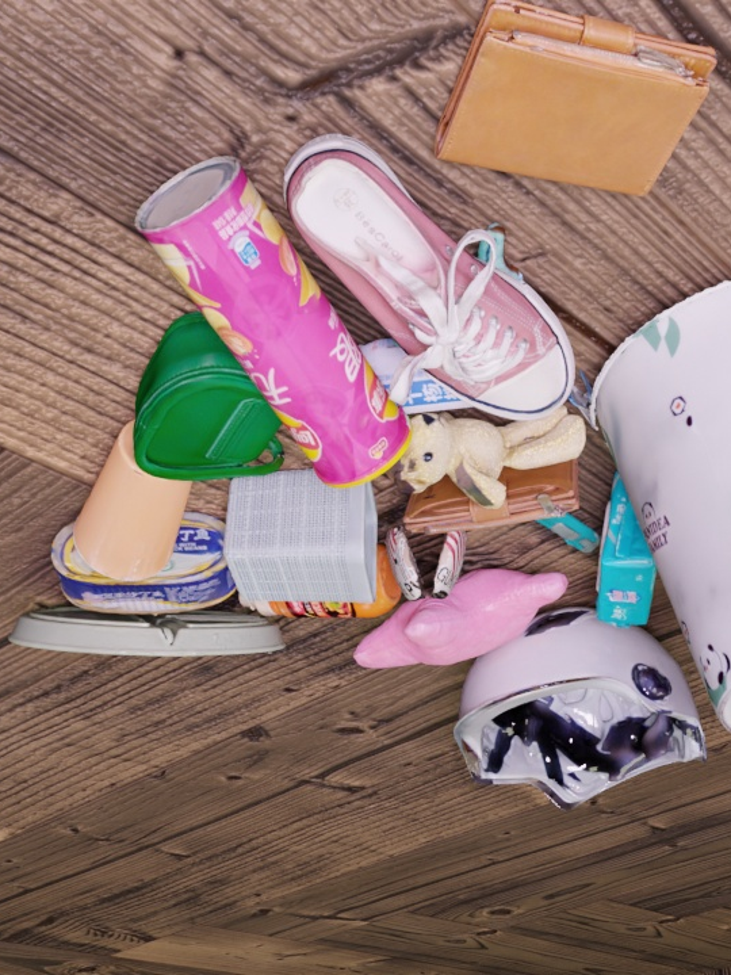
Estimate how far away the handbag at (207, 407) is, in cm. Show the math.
Opposite edges: (196, 312), (196, 481)
Real span across the view ~ 11.7 cm
Apparent span = 481 - 312 = 169 px
Focal length ~ 1240 px
Depth = focal length * real span / apparent span = 1240 * 11.7 / 169 = 85.8 cm
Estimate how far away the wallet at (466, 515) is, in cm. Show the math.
Opposite edges: (405, 510), (578, 488)
Real span across the view ~ 13.4 cm
Apparent span = sqrt((578 - 405)**2 + (510 - 488)**2) = 174 px
Depth = focal length * real span / apparent span = 1240 * 13.4 / 174 = 95.5 cm
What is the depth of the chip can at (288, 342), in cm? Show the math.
Opposite edges: (175, 174), (376, 478)
Real span across the view ~ 22.2 cm
Apparent span = sqrt((376 - 175)**2 + (478 - 174)**2) = 364 px
Depth = focal length * real span / apparent span = 1240 * 22.2 / 364 = 75.6 cm
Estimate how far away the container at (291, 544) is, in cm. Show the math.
Opposite edges: (224, 536), (378, 536)
Real span across the view ~ 12.3 cm
Apparent span = 378 - 224 = 154 px
Depth = focal length * real span / apparent span = 1240 * 12.3 / 154 = 99.0 cm
